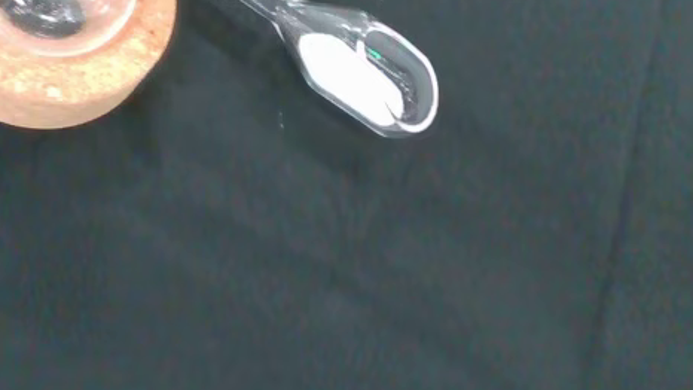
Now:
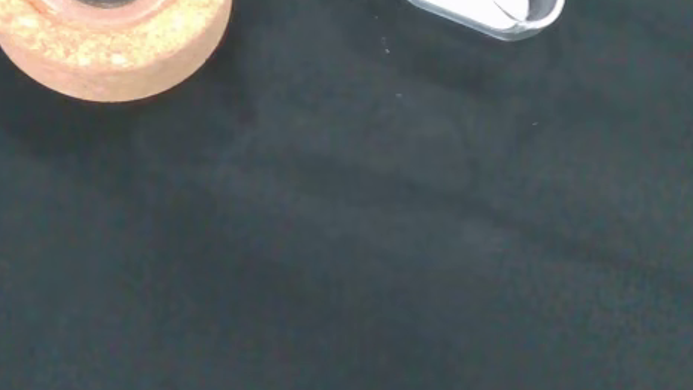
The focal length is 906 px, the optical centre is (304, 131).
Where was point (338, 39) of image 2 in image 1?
[241, 107]
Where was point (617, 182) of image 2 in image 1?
[453, 275]
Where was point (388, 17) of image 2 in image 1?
[287, 95]
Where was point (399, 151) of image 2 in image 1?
[281, 219]
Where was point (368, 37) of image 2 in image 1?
[267, 111]
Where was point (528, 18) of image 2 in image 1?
[403, 120]
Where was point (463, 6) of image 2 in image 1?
[353, 100]
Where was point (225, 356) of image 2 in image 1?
out of view
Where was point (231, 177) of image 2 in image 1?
[127, 220]
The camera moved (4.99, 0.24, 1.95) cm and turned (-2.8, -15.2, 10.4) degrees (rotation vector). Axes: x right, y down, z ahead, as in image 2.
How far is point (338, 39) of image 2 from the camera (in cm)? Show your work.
In image 1: (241, 107)
Lens distortion: small
Corrected for the turn = (241, 107) rotated by (2.8, 15.2, -10.4) degrees = (475, 52)
Parallax in x = 475 − 338 = 137 px
Pixels from centre = 475 − 304 = 171 px
Depth = (focal length × move right − pixels from centre × move ahead) / parallax = (906 × 4.99 − 171 × 1.95) / 137 = (4520.94 − 333.45) / 137 = 4187.49 / 137 = 30.6 cm
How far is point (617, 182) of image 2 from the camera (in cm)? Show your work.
In image 1: (453, 275)
Lens distortion: small
Corrected for the turn = (453, 275) rotated by (2.8, 15.2, -10.4) degrees = (737, 186)
Parallax in x = 737 − 617 = 120 px
Pixels from centre = 737 − 304 = 433 px
Depth = (focal length × move right − pixels from centre × move ahead) / parallax = (906 × 4.99 − 433 × 1.95) / 120 = (4520.94 − 844.35) / 120 = 3676.59 / 120 = 30.6 cm
